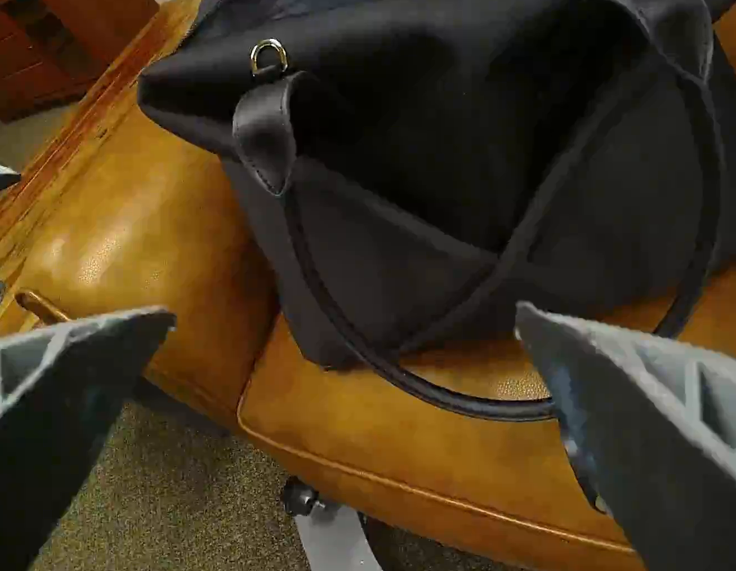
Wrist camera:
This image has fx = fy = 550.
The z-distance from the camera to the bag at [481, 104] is 0.25 meters.
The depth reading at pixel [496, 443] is 0.41 meters.
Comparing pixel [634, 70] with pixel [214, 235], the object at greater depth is pixel [214, 235].
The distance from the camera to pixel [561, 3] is 0.22 meters.
